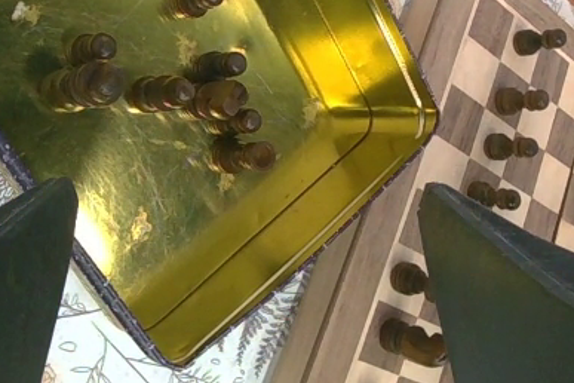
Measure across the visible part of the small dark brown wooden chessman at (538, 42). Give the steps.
True size: about 2.8 cm
Endpoints: (513, 43), (565, 41)
Apparent size = sqrt((565 - 513)^2 + (43 - 41)^2) = 52 px
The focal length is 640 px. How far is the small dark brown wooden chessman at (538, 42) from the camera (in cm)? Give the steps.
Distance from the camera = focal length * true size / apparent size = 640 * 2.8 / 52 = 34.5 cm
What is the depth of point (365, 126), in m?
0.327
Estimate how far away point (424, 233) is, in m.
0.146
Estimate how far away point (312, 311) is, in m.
0.313
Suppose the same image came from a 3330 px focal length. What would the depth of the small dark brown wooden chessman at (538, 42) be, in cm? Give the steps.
Distance from the camera = focal length * true size / apparent size = 3330 * 2.8 / 52 = 179.3 cm
